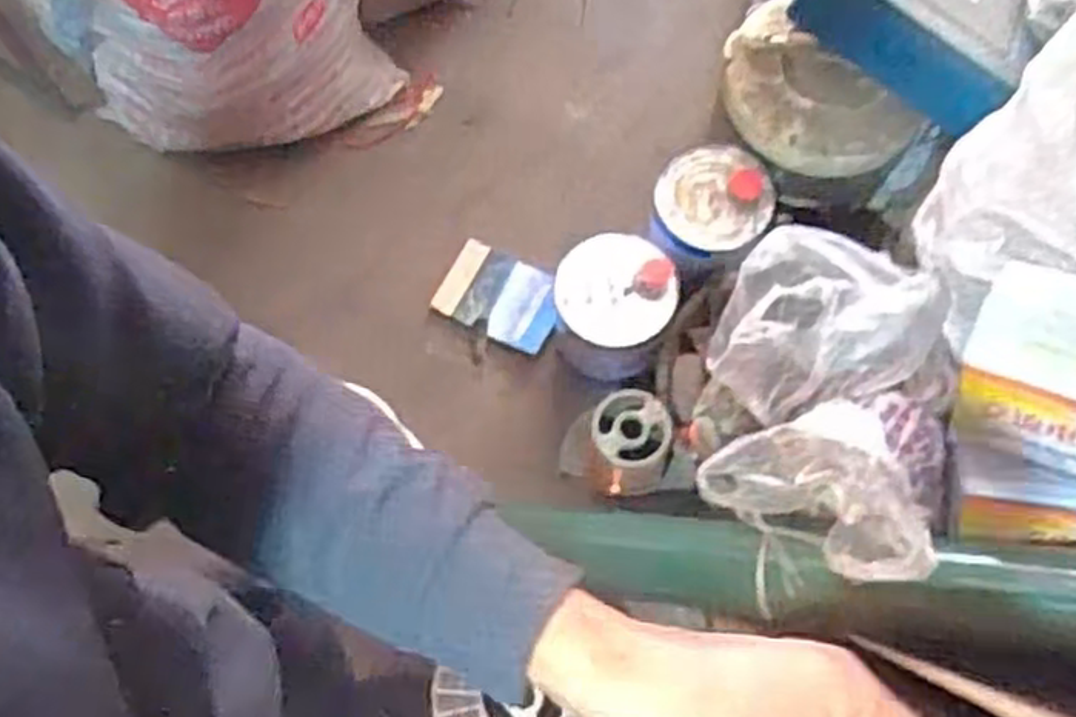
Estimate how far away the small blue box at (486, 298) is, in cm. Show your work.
Opposite edges: (446, 274), (557, 324)
Actual size ≈ 19.0 cm
Size in the image = √((557 - 446)² + (324 - 274)²) = 122 px
Focal length ≈ 1010 px
Depth = focal length · actual size / size in the image = 1010 · 19.0 / 122 = 157.3 cm
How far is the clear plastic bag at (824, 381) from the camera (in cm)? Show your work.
Opposite edges: (835, 234), (835, 573)
Actual size ≈ 37.0 cm
Size in the image = 573 - 234 = 339 px
Depth = focal length · actual size / size in the image = 1010 · 37.0 / 339 = 110.2 cm
